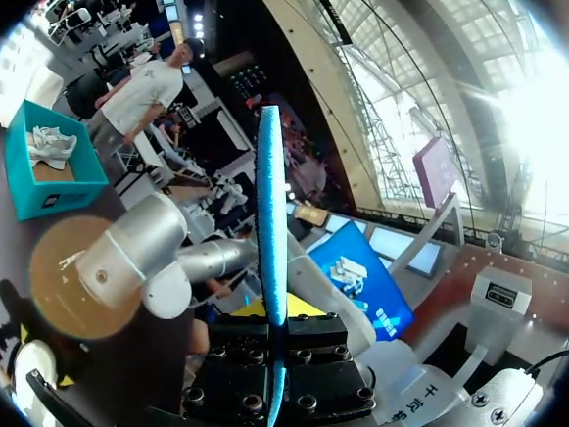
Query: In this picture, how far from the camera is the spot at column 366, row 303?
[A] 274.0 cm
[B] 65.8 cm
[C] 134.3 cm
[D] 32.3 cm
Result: [C] 134.3 cm
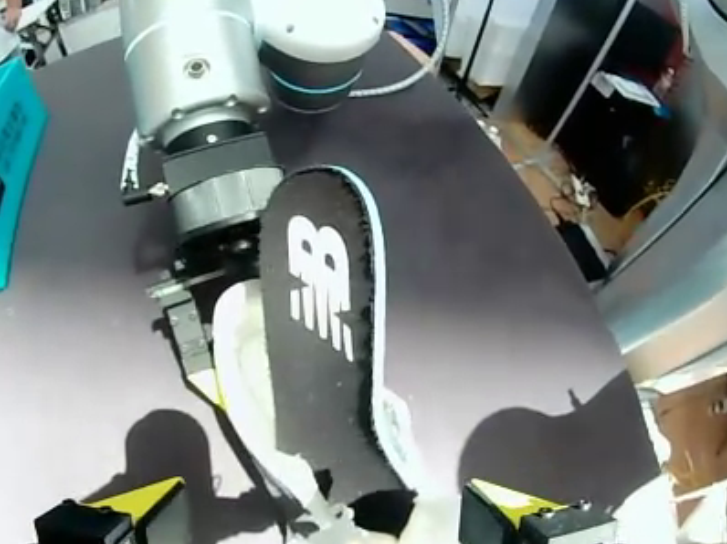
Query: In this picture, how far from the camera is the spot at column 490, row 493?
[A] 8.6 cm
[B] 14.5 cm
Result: [A] 8.6 cm
